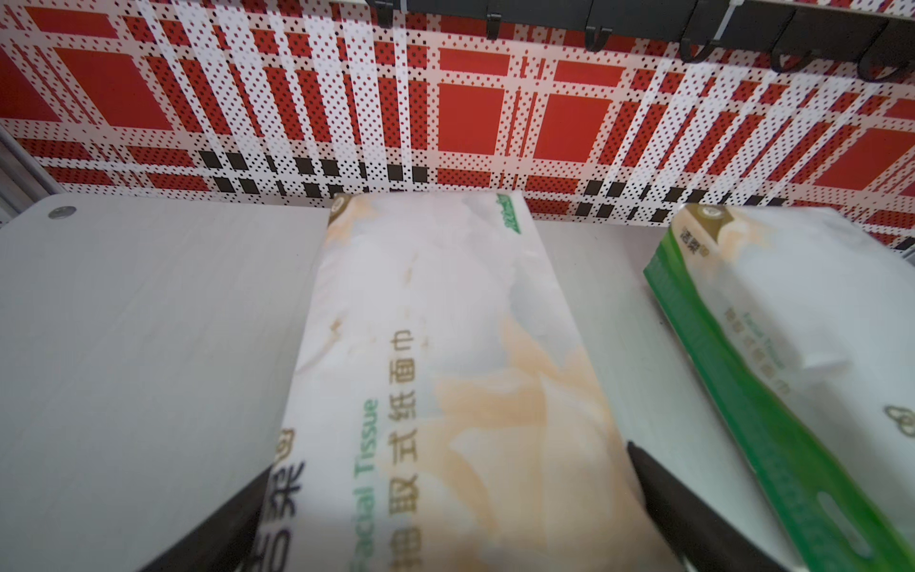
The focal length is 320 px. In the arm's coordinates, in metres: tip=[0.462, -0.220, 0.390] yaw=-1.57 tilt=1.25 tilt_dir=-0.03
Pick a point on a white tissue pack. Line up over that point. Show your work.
White tissue pack: pixel (435, 322)
Going straight down, the gripper lands at: (454, 493)
Error right in the image ~ -0.010 m
Error up in the image ~ 0.027 m
Image right, in the arm's axes = (cos(yaw), sin(yaw)) = (cos(-1.57), sin(-1.57)) = (0.001, -1.000)
Image up, in the arm's axes = (-sin(yaw), cos(yaw)) = (1.000, 0.001)
Move = error right * image right + error up * image up = -0.010 * (0.001, -1.000) + 0.027 * (1.000, 0.001) = (0.027, 0.010) m
Goal = tip + move = (0.462, -0.220) + (0.027, 0.010) = (0.489, -0.210) m
Length of the move = sqrt(0.027**2 + 0.010**2) = 0.029 m
Already lined up (within 0.02 m)? 0.029 >= 0.02, so no
